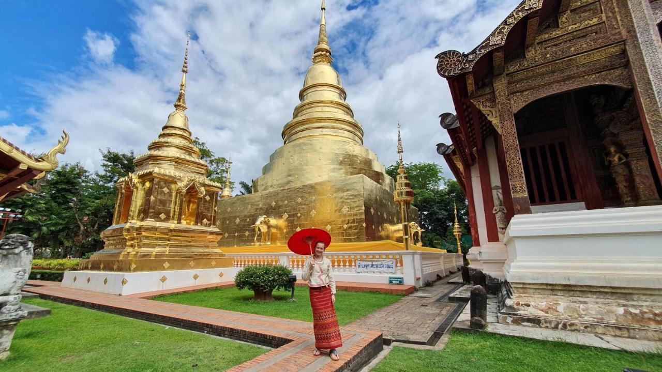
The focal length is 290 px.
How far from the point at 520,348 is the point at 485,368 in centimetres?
71

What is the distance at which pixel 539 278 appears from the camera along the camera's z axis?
12.4 feet

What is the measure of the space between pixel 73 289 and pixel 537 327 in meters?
10.9

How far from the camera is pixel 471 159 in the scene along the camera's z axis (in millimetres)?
7902

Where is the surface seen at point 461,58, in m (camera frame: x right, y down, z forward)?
(2.08, -2.04, 4.61)

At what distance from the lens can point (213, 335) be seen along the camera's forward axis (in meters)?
3.95

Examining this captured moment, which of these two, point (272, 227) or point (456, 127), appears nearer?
point (456, 127)

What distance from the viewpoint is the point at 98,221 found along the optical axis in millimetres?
20766

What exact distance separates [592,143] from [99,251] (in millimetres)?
13503

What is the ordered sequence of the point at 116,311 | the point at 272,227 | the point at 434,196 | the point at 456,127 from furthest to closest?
the point at 434,196, the point at 272,227, the point at 456,127, the point at 116,311

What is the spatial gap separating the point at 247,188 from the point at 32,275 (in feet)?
71.4

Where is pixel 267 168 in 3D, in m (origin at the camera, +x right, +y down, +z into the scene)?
(-3.57, -0.97, 16.16)

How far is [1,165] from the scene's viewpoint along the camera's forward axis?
5.76 metres

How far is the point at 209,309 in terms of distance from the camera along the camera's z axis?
527 cm

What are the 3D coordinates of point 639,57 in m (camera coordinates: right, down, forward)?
(4.35, -1.81, 4.08)

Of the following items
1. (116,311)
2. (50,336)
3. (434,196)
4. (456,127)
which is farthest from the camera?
(434,196)

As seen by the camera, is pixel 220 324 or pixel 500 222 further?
pixel 500 222

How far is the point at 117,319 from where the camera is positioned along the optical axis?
16.0ft

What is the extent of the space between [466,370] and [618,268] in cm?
246

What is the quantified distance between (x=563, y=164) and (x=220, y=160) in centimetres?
2737

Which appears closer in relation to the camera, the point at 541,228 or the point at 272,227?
the point at 541,228

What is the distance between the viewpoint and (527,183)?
6289 mm

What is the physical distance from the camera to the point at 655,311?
3164 mm
